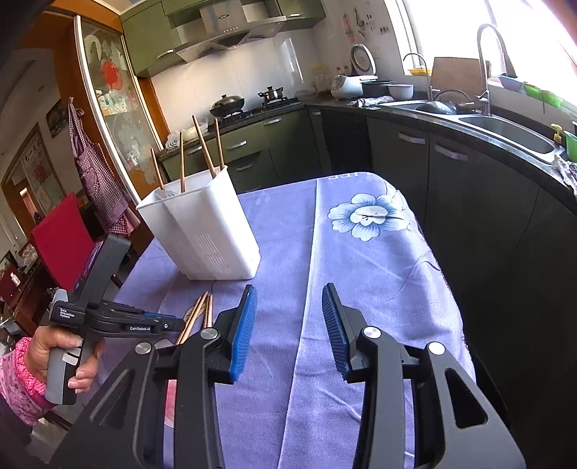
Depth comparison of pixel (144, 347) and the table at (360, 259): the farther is the table at (360, 259).
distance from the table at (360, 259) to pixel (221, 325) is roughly 244 millimetres
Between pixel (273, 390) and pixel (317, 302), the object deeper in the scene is pixel (317, 302).
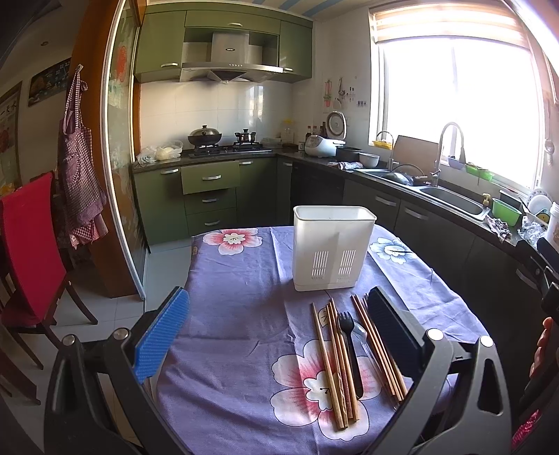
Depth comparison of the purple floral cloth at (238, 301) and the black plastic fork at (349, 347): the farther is the purple floral cloth.
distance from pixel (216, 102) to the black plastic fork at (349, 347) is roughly 2364 millimetres
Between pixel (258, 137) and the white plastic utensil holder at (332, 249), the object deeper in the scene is pixel (258, 137).
